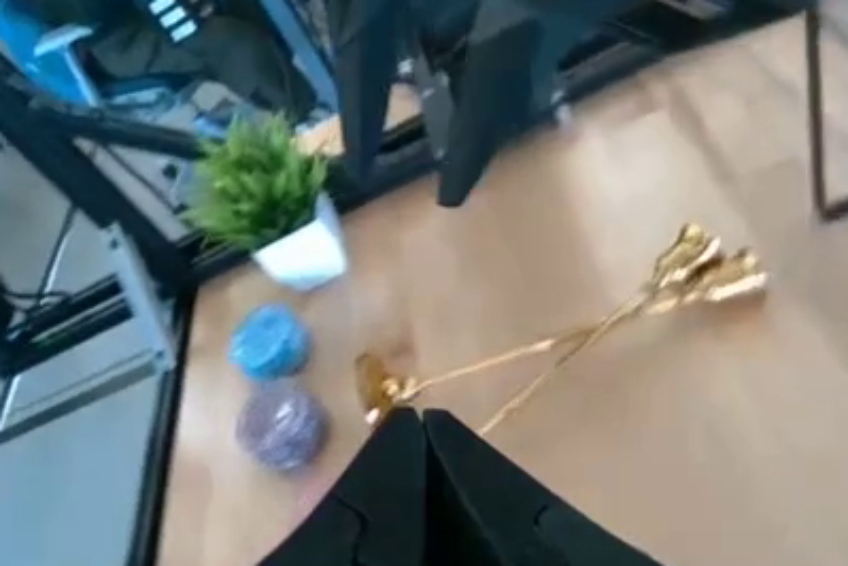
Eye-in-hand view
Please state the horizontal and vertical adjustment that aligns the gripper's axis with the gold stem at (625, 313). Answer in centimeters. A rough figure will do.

right 16 cm / down 10 cm

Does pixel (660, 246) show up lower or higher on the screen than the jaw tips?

higher

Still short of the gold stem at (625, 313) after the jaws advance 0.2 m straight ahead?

yes

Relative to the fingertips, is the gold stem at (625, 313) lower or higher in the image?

higher

